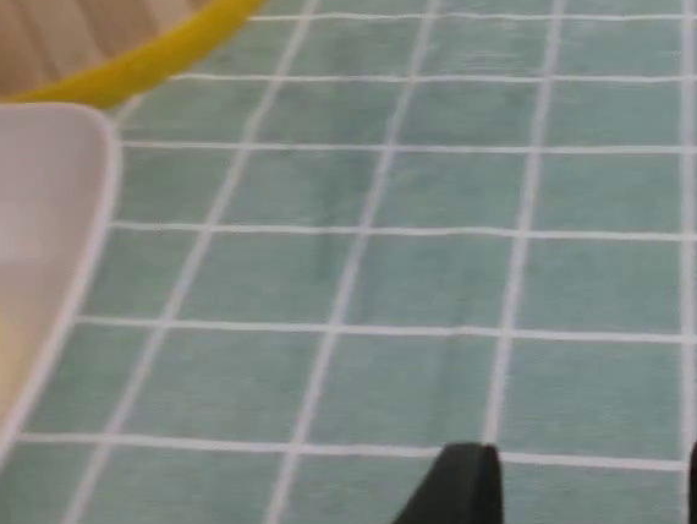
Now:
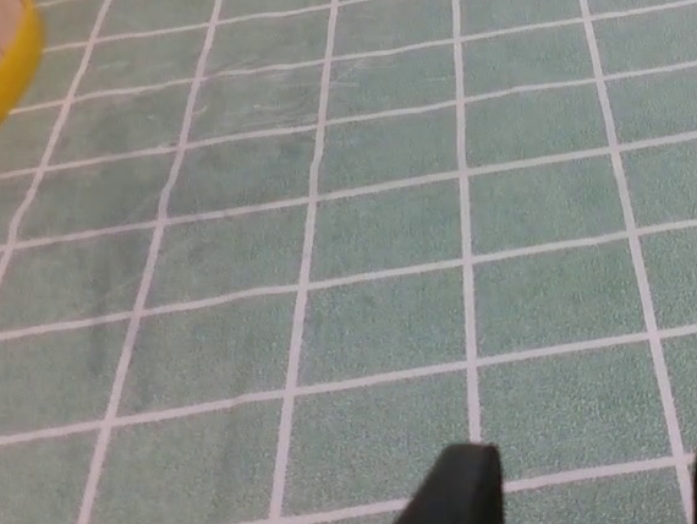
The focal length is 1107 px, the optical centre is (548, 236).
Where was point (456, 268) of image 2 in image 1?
[675, 243]
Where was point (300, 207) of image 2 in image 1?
[522, 156]
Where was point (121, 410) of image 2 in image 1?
[346, 319]
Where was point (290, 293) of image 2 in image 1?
[509, 237]
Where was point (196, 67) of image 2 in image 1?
[428, 4]
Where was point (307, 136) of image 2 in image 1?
[532, 88]
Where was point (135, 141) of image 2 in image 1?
[367, 66]
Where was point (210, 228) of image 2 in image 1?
[436, 161]
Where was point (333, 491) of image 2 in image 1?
[545, 438]
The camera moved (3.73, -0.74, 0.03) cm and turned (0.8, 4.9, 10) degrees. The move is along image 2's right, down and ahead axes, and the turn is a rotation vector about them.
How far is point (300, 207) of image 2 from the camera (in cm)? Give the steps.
Same point in image 1: (522, 156)
Lens distortion: small
With the camera's turn undone = (522, 156) rotated by (-0.8, -4.9, -10) degrees = (415, 185)
Disparity in x = 415 - 300 = 115 px
Pixels from centre = 415 - 548 = -133 px
Depth = (focal length * move right - pixels from centre * move ahead) / disparity = (1107 * 3.73 - (-133) * 0.03) / 115 = (4129.11 - (-3.99)) / 115 = 4133.1 / 115 = 35.9 cm
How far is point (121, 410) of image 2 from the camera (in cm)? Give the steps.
Same point in image 1: (346, 319)
Lens distortion: small
With the camera's turn undone = (346, 319) rotated by (-0.8, -4.9, -10) degrees = (266, 379)
Disparity in x = 266 - 121 = 145 px
Pixels from centre = 266 - 548 = -282 px
Depth = (focal length * move right - pixels from centre * move ahead) / disparity = (1107 * 3.73 - (-282) * 0.03) / 145 = (4129.11 - (-8.46)) / 145 = 4137.57 / 145 = 28.5 cm
